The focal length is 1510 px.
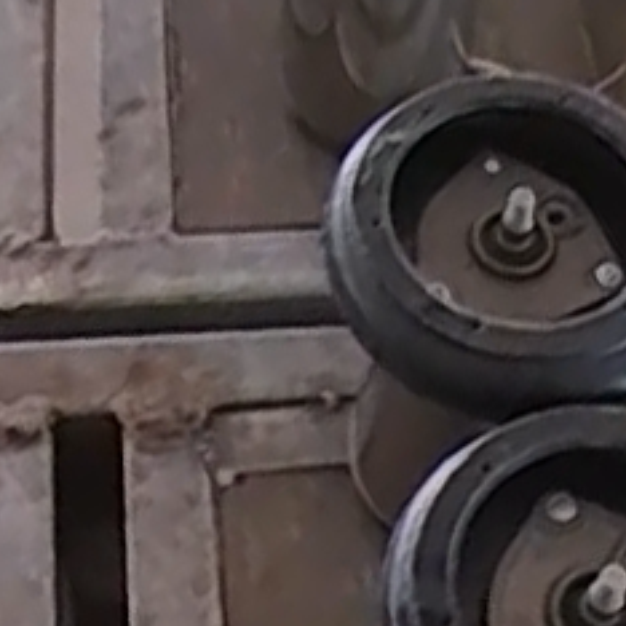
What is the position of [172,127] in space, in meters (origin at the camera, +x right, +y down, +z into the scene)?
(-0.071, -0.094, 0.762)

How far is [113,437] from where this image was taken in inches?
26.09

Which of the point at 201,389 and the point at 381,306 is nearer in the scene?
the point at 381,306

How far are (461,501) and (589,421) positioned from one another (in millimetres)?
44

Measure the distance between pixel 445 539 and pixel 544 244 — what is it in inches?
4.78

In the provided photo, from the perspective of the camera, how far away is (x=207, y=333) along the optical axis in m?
0.677

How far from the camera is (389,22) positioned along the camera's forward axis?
0.696 meters

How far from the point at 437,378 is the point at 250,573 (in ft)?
0.582

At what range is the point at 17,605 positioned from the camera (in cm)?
60.5

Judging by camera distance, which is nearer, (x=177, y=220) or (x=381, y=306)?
(x=381, y=306)

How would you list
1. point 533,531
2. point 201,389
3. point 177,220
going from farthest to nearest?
1. point 177,220
2. point 201,389
3. point 533,531

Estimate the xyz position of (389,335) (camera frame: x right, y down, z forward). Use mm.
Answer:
(24, 7, 471)

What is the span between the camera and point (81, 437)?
2.182 feet

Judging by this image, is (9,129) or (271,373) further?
(9,129)

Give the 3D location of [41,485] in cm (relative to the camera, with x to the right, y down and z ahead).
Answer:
(-11.1, 7.0, 63.0)

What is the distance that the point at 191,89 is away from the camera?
0.775 meters

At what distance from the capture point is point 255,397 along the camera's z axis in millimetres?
658

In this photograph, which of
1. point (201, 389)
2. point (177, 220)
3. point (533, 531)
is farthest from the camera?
point (177, 220)

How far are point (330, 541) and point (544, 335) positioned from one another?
0.612 feet

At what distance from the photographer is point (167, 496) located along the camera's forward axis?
2.071 feet

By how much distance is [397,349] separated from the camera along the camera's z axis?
0.474 metres

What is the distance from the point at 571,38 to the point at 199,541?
1.160 feet

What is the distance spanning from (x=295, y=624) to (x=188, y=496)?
7.2cm
